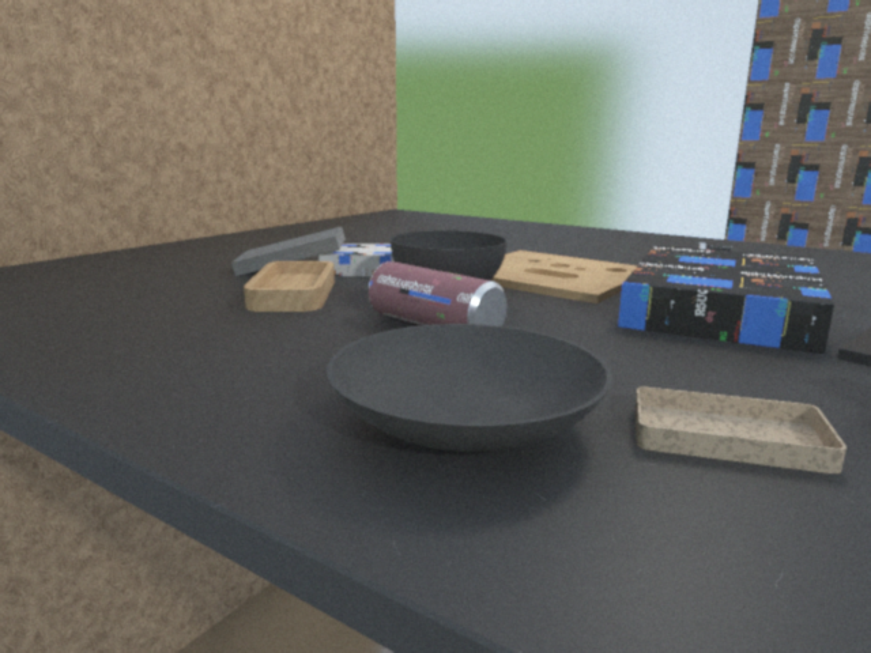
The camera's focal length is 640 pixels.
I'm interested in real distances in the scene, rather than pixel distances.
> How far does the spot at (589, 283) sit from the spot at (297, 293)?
13.0 inches
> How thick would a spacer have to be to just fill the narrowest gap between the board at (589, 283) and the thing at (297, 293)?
5.6 inches
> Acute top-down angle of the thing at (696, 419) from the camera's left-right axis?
15 degrees
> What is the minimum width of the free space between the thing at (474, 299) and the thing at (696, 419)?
6.3 inches
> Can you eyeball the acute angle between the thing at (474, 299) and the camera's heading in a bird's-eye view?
48 degrees
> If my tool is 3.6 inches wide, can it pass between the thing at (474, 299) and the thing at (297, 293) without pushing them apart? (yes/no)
no
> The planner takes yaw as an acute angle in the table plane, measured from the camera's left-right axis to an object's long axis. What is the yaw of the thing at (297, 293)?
88 degrees
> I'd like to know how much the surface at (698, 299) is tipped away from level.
90 degrees
